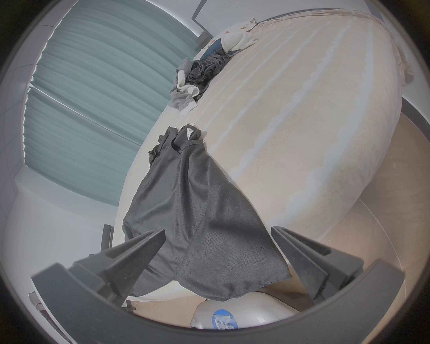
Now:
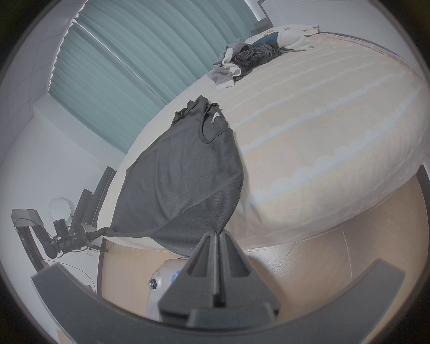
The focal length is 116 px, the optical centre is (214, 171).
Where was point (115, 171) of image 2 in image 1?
[113, 227]
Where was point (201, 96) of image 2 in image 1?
[169, 127]
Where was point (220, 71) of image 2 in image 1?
[179, 96]
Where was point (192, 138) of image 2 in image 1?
[173, 176]
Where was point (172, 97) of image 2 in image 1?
[144, 137]
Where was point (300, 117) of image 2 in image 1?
[281, 112]
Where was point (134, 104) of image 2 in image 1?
[109, 156]
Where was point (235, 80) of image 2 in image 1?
[196, 100]
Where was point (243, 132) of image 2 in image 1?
[225, 152]
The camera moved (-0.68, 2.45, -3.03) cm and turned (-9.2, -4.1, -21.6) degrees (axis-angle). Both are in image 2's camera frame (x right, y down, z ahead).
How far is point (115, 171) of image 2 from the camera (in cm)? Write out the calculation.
Match in image 1: (113, 227)
Lens distortion: too large to triangulate
Depth ≈ 195.7 cm
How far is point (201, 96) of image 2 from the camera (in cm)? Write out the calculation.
Match in image 1: (169, 127)
Lens distortion: too large to triangulate
Depth ≈ 37.8 cm
